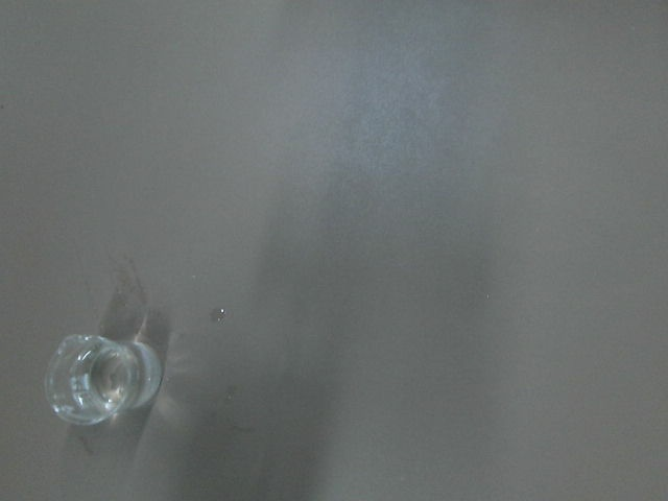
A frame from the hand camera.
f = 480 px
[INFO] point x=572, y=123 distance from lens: 15 inches
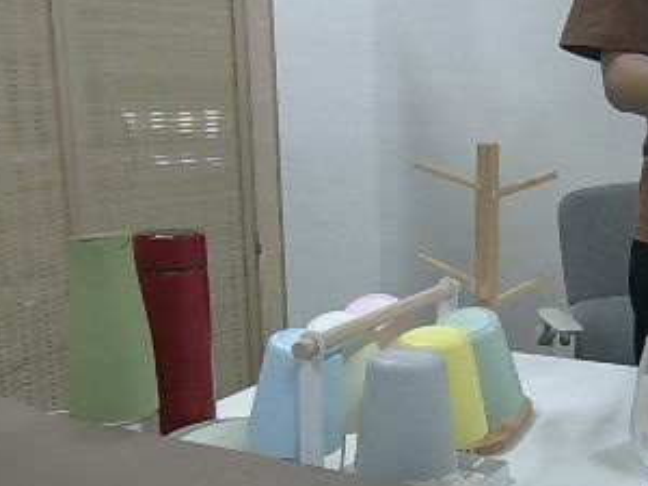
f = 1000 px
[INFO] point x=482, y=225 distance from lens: 42 inches
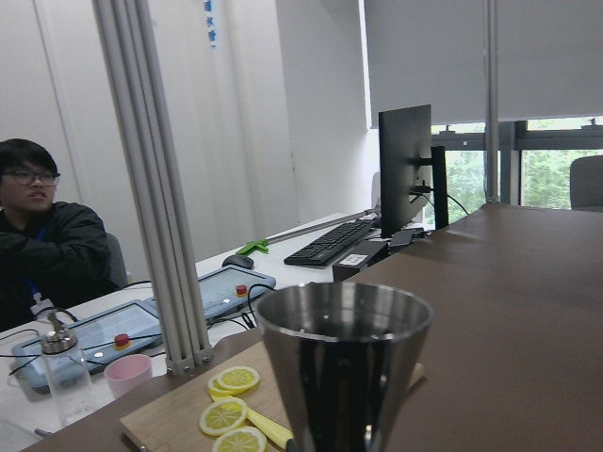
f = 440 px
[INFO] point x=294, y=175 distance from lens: 104 inches
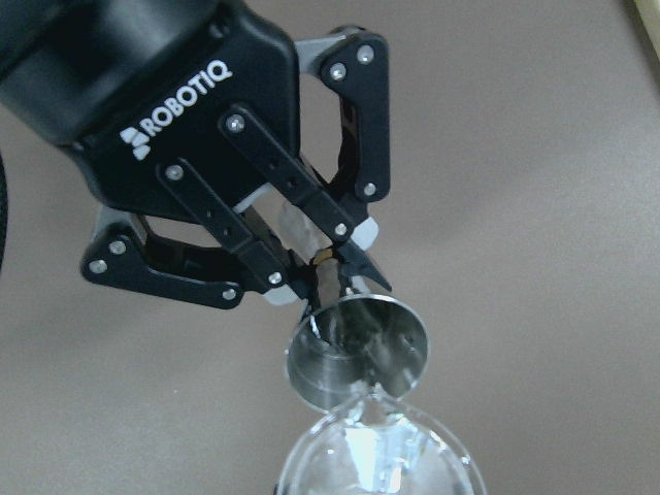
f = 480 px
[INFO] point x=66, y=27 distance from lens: 4 inches
